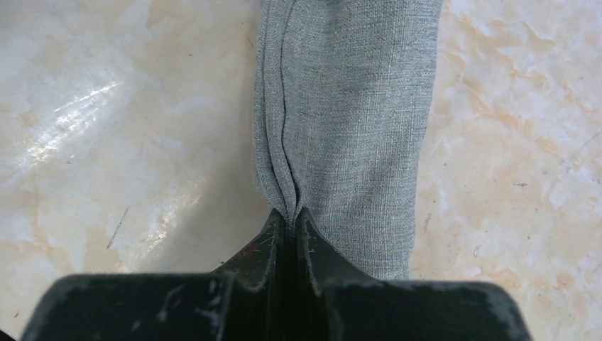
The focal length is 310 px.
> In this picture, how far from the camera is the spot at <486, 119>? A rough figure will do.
~18cm.
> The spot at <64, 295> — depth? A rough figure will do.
~3cm.
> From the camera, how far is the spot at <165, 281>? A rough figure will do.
~3cm.
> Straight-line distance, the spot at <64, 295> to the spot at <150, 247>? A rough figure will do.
~12cm.
